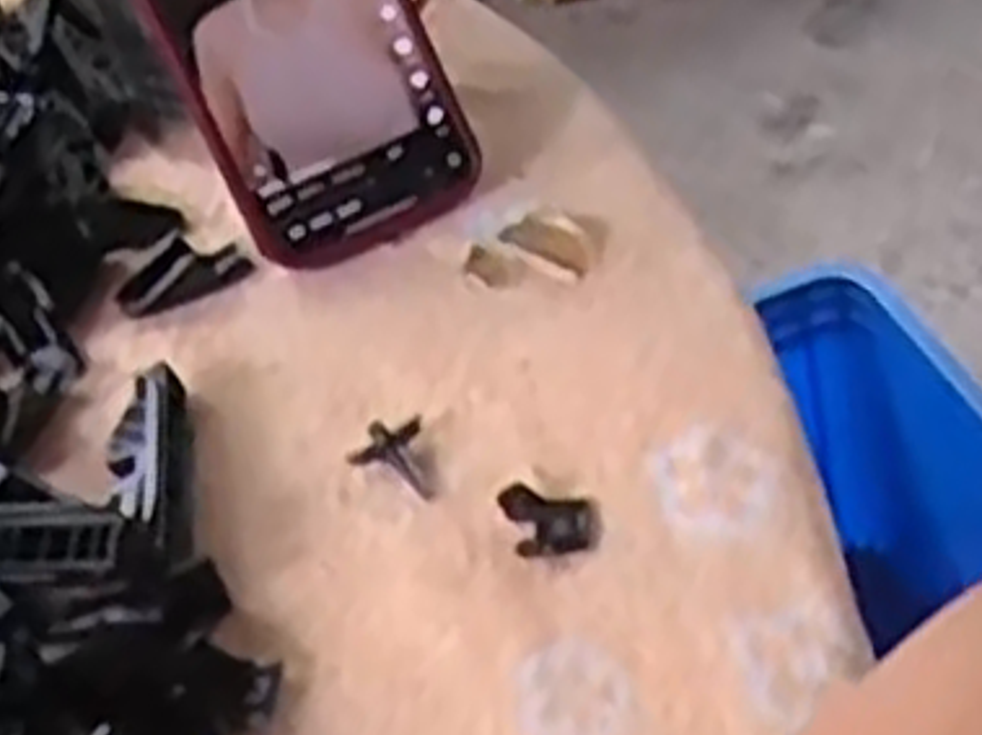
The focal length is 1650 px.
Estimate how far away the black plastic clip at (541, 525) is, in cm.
41.6
